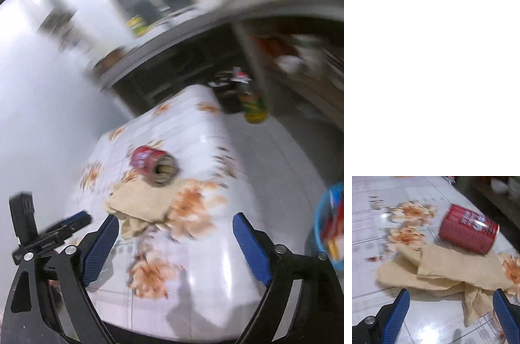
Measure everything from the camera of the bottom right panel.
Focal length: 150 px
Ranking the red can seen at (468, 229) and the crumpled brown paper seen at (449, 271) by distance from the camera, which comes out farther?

the red can

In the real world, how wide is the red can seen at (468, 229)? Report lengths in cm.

roughly 8.8cm

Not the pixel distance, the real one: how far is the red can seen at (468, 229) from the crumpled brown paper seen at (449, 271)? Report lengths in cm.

roughly 7.9cm

